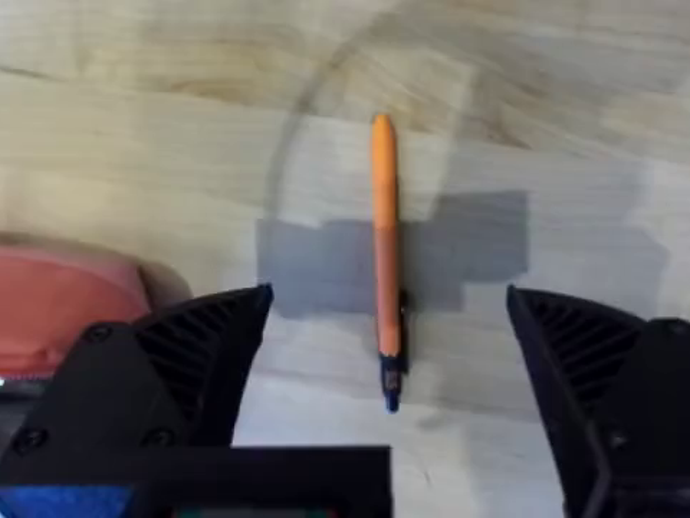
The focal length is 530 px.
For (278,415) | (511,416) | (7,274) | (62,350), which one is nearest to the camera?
(62,350)

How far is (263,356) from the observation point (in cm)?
27.9

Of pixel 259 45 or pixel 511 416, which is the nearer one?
pixel 259 45

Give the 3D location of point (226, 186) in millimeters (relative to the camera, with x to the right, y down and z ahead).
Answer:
(-56, -35, 254)

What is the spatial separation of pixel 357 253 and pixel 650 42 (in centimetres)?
15.6

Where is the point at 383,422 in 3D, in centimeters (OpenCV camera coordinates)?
(2.1, 8.7, 28.2)

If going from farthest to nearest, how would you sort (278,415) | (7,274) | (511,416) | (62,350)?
(278,415)
(511,416)
(7,274)
(62,350)

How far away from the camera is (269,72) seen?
235 millimetres

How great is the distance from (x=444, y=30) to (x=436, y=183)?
0.065m

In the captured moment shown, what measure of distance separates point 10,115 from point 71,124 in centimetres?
3.0

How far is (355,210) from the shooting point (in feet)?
0.814

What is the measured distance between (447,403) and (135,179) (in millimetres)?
192

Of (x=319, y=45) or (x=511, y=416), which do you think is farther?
(x=511, y=416)

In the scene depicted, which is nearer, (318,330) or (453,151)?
(453,151)

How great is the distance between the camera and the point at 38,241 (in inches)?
10.94

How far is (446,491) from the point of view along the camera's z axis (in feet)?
0.948

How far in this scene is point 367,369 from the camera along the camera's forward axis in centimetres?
27.3

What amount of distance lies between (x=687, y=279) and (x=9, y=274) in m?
0.303

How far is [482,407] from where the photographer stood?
270 mm

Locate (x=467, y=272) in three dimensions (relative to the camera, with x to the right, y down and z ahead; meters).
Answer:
(0.059, 0.007, 0.249)

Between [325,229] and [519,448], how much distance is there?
0.507ft

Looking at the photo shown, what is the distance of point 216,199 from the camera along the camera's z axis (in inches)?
10.12

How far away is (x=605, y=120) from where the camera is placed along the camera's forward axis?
0.718 ft
